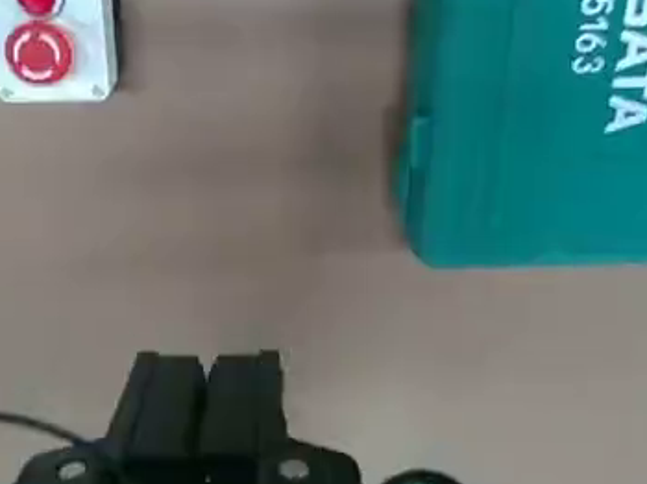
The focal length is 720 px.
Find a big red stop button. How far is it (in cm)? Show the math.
Pixel: (39, 54)
Endpoints: (6, 52), (74, 52)
Apparent size = 74 - 6 = 68 px
Actual size ≈ 3.9 cm
Distance from the camera = focal length × actual size / apparent size = 720 × 3.9 / 68 = 41.3 cm
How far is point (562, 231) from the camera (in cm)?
48.2
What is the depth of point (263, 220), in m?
0.559
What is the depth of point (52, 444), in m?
0.642
